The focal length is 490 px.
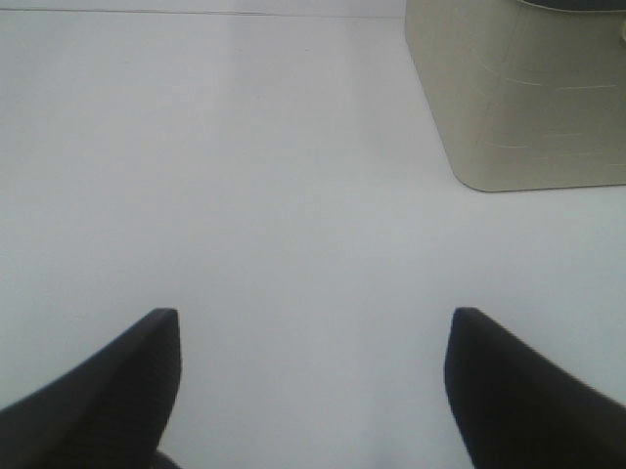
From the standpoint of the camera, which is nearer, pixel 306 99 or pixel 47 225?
pixel 47 225

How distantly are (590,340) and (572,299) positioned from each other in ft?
0.117

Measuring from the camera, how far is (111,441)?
82 millimetres

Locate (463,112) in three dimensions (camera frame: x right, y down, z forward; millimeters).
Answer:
(134, -94, 441)

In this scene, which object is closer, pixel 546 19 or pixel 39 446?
pixel 39 446

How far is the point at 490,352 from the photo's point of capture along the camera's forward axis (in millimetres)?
96

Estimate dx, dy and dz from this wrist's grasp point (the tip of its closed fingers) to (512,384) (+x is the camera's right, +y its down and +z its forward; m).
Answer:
(0.035, -0.001, -0.032)

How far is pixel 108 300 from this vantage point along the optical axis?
1.248 ft

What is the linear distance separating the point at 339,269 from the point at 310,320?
0.054m

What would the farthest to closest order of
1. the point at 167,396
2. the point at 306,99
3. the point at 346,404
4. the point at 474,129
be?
the point at 306,99, the point at 474,129, the point at 346,404, the point at 167,396

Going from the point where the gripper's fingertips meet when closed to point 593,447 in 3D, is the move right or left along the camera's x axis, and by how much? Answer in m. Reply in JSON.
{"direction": "right", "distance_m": 0.037}

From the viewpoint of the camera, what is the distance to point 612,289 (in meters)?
0.393

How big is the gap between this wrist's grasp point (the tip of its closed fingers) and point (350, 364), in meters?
0.240

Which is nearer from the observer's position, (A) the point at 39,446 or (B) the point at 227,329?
(A) the point at 39,446

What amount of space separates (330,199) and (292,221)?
44 mm

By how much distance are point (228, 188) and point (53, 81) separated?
28.1cm

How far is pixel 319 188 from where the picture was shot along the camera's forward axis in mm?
465

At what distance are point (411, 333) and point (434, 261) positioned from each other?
0.239 feet

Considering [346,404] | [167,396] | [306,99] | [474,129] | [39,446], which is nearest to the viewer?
[39,446]

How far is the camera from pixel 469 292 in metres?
0.390

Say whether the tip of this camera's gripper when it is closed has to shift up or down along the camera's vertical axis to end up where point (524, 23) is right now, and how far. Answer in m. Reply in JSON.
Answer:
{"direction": "up", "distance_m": 0.165}

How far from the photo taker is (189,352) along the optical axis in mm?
353

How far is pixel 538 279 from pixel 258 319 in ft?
0.744

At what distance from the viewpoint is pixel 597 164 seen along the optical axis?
1.457 ft

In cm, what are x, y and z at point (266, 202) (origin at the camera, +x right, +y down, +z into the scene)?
(-4.3, -1.4, 45.1)

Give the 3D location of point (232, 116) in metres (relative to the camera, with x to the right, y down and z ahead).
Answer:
(-0.088, -0.110, 0.535)

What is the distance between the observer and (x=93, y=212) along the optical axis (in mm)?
442
